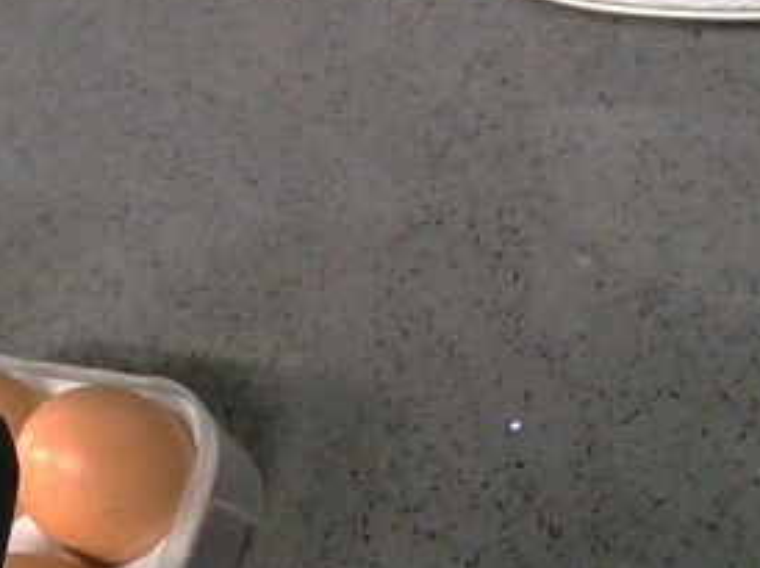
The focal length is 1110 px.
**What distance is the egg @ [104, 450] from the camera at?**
259 millimeters.

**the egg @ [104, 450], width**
42 millimeters.

